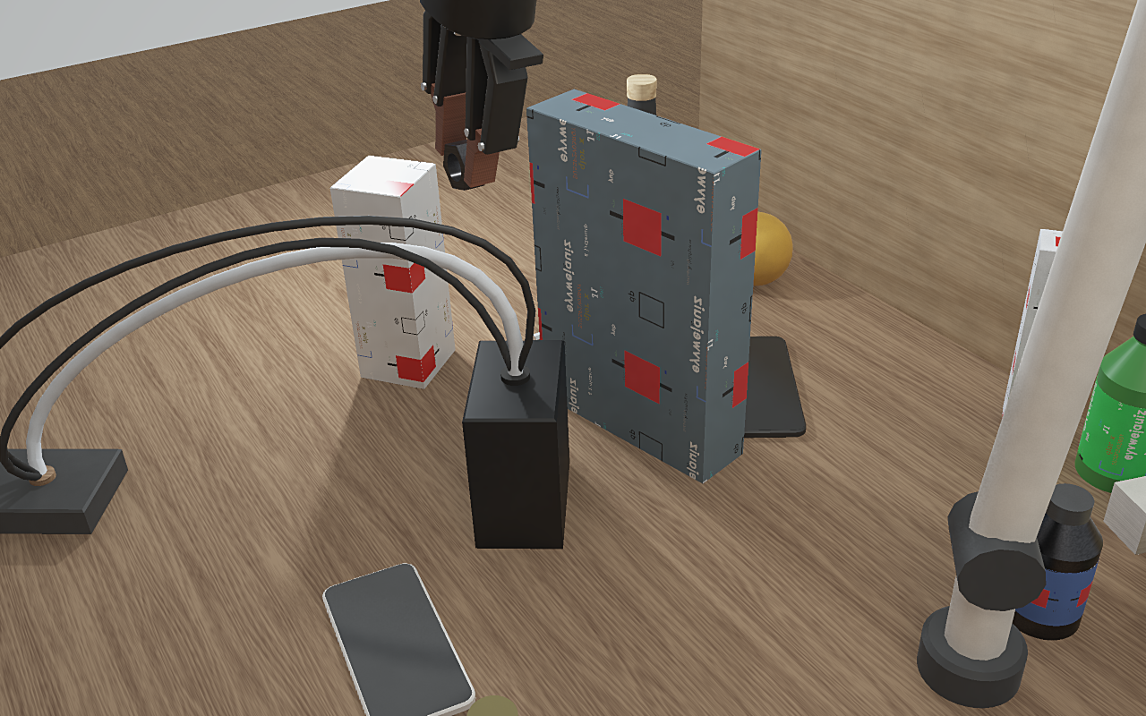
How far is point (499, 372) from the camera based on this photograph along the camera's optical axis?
0.923 meters

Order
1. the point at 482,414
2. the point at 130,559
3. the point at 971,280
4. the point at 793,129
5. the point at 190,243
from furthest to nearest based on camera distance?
the point at 793,129
the point at 971,280
the point at 130,559
the point at 482,414
the point at 190,243

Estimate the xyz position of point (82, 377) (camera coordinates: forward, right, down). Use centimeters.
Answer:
(117.6, -49.5, 1.9)

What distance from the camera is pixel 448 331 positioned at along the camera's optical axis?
1.171 metres

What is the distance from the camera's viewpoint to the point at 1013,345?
1.497 m

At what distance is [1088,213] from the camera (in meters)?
0.610

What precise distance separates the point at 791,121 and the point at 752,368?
70.4 cm

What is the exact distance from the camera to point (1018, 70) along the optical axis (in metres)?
1.354

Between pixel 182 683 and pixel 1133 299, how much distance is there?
3.543ft

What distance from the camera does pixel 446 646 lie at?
84.9 centimetres

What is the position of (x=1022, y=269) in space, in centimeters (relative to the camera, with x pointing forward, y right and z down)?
(144.3, 55.8, -10.9)

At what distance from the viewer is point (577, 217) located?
974mm

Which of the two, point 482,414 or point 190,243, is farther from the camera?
point 482,414

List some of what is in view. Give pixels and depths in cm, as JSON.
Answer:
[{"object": "bottle", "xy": [1064, 566], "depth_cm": 80.6}, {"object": "box", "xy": [395, 289], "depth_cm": 108.2}]

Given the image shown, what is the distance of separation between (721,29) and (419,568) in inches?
45.27

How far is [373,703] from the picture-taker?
0.807 meters

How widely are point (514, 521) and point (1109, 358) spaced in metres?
0.500

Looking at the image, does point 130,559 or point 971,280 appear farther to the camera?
point 971,280
